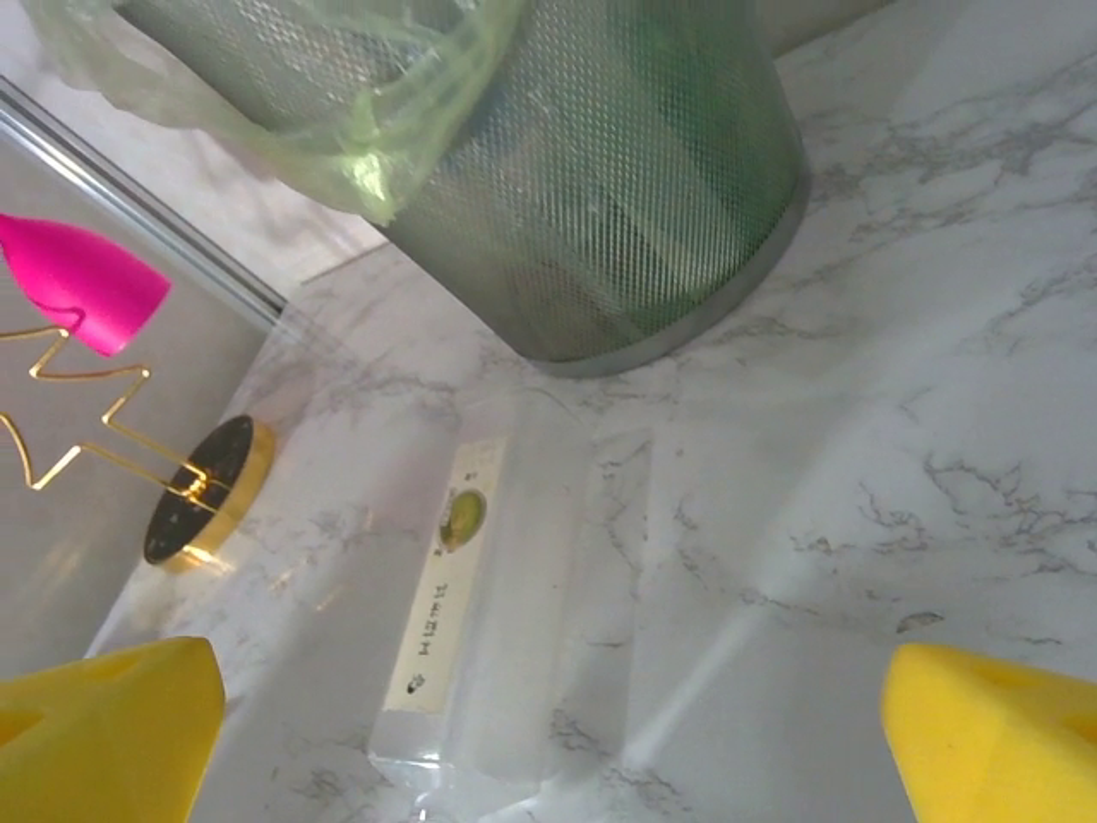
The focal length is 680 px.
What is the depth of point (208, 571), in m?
0.551
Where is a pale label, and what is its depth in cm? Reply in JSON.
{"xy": [417, 686], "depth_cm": 25.7}
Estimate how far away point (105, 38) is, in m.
0.230
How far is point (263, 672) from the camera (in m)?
0.426
